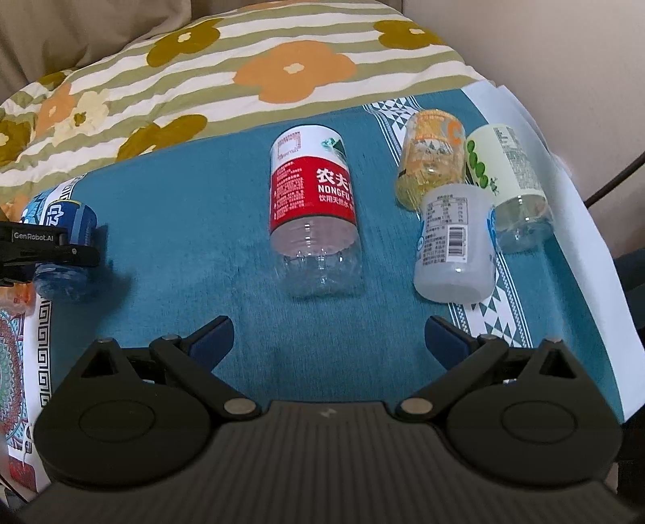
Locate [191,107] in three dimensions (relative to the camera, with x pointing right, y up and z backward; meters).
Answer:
(-0.314, 0.325, -0.592)

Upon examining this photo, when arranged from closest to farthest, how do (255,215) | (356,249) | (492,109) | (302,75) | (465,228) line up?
1. (465,228)
2. (356,249)
3. (255,215)
4. (492,109)
5. (302,75)

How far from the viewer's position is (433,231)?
0.20 meters

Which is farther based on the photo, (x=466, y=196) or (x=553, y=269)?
(x=553, y=269)

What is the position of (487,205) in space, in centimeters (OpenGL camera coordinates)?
(11.3, 3.0, -19.0)

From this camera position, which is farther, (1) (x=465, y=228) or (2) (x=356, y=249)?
(2) (x=356, y=249)

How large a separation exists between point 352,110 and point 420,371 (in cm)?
28.2

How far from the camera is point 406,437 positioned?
0.153ft

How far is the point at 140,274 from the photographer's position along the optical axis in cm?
23.4

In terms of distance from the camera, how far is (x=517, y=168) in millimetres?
204

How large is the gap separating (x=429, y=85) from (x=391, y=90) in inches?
3.39

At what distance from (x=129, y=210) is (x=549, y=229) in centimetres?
40.9

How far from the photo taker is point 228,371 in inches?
7.95

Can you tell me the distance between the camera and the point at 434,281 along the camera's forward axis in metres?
0.19

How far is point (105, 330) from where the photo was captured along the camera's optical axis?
0.692ft

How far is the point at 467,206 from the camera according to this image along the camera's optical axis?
18.9 centimetres

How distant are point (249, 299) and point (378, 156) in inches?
7.04

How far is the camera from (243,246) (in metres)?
0.24

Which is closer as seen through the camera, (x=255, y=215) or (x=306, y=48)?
(x=255, y=215)

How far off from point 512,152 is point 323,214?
0.17 meters

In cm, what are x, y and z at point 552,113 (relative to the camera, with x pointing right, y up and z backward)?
(59.1, 35.0, -56.3)

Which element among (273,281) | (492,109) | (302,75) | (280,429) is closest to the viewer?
(280,429)

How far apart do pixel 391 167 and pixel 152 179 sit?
24.8 cm
